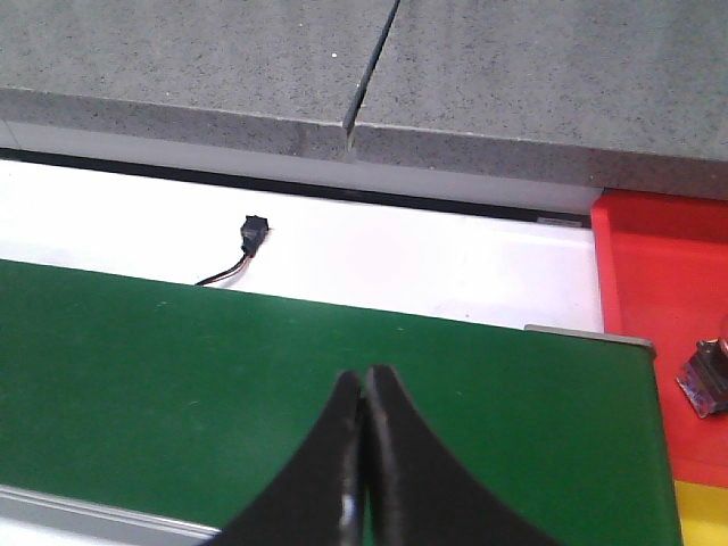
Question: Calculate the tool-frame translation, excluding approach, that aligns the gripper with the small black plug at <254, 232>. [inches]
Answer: 4.0 left; 3.3 down

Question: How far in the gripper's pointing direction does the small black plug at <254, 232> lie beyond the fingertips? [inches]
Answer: 15.1

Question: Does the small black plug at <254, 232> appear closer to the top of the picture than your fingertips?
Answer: yes

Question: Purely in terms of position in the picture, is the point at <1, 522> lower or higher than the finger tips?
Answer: lower

